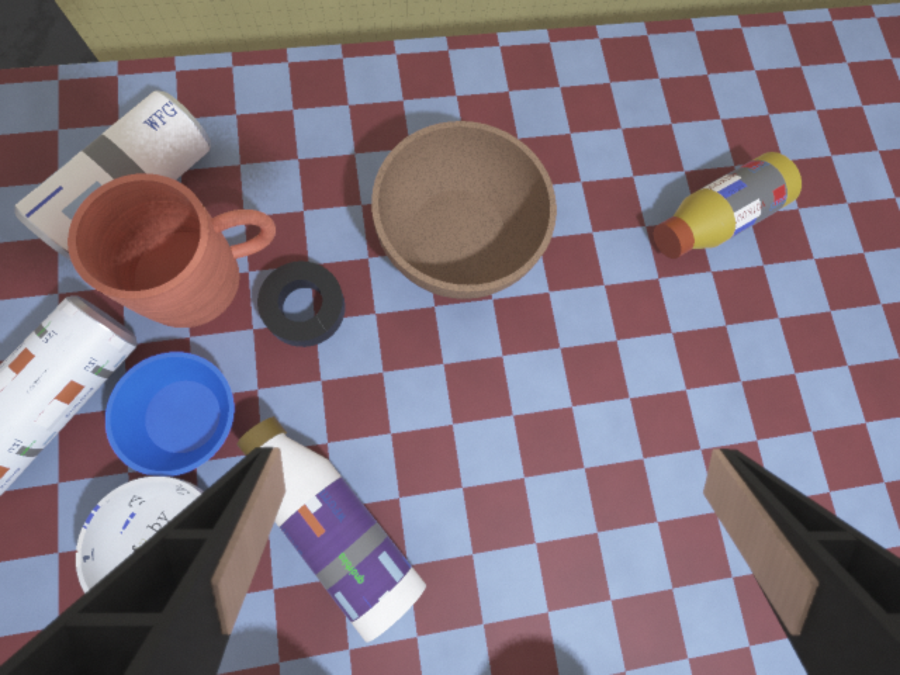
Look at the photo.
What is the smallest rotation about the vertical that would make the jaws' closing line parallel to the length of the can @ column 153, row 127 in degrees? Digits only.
50
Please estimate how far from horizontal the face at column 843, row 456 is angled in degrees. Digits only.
0
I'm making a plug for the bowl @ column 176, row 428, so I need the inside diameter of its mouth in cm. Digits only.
7.6
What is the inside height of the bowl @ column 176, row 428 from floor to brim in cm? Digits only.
2.2
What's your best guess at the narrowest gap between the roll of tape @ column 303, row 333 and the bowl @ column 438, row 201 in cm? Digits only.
4.2
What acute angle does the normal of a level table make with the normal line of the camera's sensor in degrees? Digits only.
14
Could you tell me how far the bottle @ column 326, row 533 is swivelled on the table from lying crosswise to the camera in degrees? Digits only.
50
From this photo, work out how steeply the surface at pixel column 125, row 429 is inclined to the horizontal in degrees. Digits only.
61
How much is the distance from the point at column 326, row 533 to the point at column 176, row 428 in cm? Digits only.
13.8
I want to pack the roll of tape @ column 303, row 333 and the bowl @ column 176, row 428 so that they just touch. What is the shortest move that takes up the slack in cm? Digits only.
4.4
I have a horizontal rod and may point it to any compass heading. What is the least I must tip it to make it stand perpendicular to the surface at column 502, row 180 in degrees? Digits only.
34
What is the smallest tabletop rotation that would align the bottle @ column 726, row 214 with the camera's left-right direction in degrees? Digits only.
31
